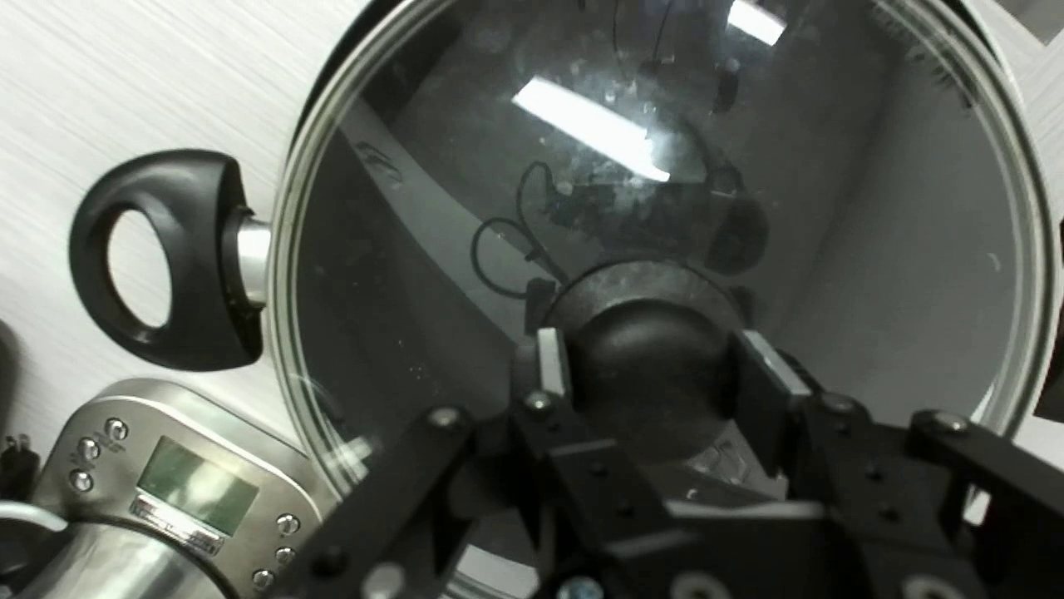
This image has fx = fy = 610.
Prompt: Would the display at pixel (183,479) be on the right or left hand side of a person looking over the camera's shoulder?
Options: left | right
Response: left

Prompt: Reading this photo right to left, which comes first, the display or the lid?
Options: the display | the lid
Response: the lid

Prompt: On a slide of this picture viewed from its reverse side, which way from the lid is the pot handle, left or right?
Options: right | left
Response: right

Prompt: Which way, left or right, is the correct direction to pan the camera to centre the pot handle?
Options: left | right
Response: left

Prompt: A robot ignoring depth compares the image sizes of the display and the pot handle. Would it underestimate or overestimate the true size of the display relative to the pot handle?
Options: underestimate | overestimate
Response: underestimate

